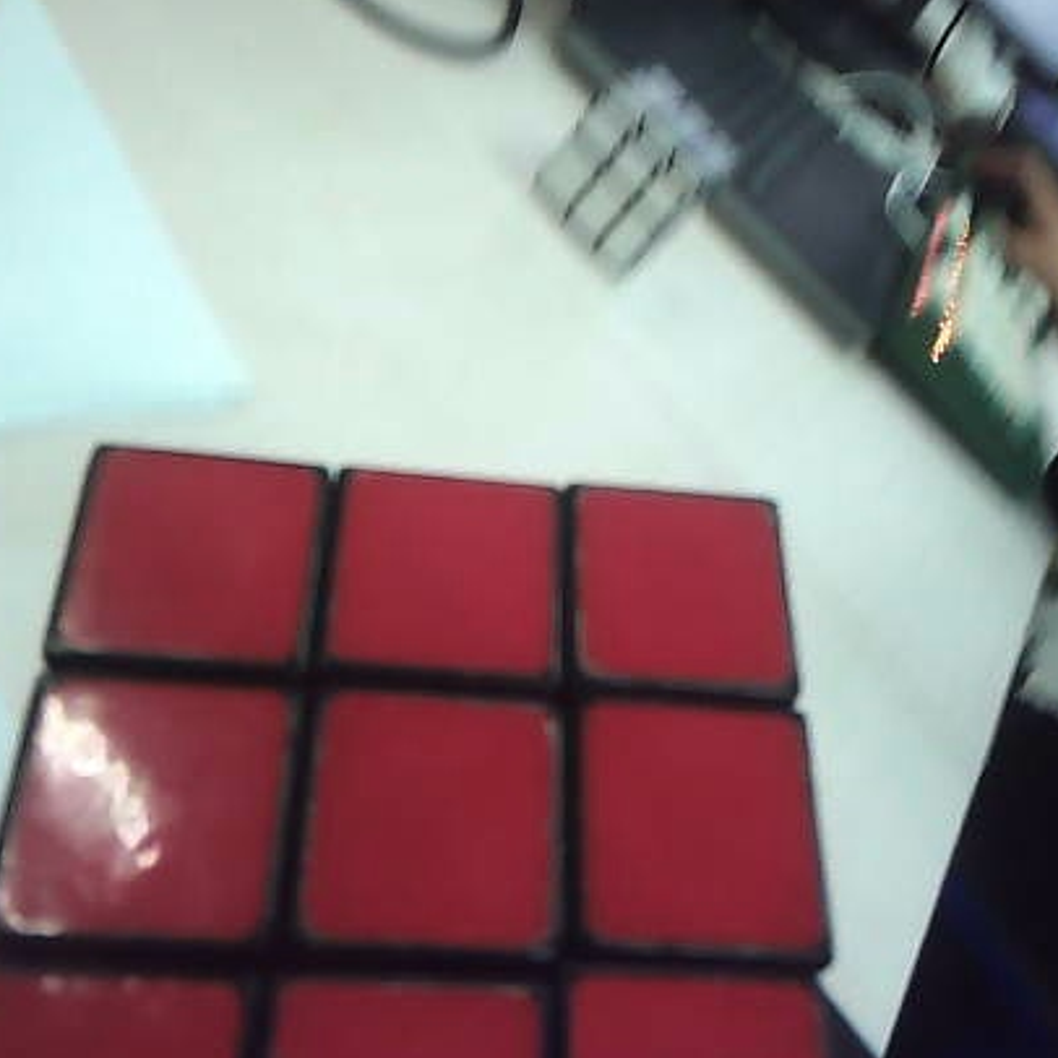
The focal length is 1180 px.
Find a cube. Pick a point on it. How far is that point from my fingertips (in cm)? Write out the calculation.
Where the fingertips would meet: pixel (412, 961), depth ≈ 9.5 cm
Cube: pixel (433, 809), depth ≈ 8.1 cm
Ahead = object depth - fingertip depth = 8.1 - 9.5 = -1.4 cm
Right of the fingertips ≈ 0.3 cm
Down from the fingertips ≈ -1.6 cm
Total distance = √(ahead² + right² + down²) = √((-1.4)² + 0.3² + (-1.6)²) = 2.1 cm
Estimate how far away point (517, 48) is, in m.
0.62
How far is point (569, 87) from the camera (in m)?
0.63
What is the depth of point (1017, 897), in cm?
63.7
